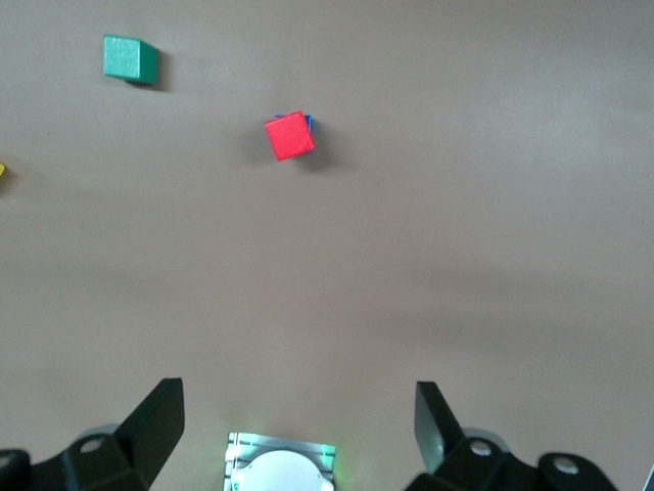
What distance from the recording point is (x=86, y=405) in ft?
2.31

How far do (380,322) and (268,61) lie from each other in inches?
17.20

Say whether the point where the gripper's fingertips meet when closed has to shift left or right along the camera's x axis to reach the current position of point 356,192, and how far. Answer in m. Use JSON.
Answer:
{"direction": "right", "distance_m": 0.051}

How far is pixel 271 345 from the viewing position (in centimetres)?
67.1

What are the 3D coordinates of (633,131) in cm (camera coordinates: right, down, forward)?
(44.8, -17.1, 57.8)

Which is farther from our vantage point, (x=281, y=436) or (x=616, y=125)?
(x=281, y=436)

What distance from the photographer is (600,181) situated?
597mm

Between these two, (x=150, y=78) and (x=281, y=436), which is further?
(x=281, y=436)

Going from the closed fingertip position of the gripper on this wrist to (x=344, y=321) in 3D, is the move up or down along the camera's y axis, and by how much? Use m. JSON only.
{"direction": "down", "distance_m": 0.064}

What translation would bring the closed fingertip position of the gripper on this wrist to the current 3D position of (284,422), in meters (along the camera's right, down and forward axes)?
(-0.070, 0.257, 0.546)

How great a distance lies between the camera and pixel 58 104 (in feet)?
1.90

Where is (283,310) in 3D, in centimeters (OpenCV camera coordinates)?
(-7.6, 10.5, 65.5)

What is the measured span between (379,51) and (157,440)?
55.9 cm

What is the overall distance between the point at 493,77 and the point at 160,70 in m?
0.48

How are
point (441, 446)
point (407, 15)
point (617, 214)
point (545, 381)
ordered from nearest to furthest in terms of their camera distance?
point (441, 446), point (407, 15), point (617, 214), point (545, 381)

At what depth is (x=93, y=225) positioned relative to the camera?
62.3 centimetres

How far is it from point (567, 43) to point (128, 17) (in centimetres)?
61.7

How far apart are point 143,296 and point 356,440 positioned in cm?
45.2

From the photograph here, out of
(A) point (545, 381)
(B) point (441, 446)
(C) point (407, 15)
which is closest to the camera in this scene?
(B) point (441, 446)

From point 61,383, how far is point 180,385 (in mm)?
702

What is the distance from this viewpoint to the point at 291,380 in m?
0.69

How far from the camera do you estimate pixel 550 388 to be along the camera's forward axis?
0.69 metres

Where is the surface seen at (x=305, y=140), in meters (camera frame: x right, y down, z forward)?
(-0.031, -0.132, 0.491)

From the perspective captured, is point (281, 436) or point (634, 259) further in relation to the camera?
point (281, 436)

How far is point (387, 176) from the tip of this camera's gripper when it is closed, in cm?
47.6

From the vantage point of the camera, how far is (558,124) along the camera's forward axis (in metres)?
0.58

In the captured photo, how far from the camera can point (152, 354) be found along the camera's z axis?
678mm
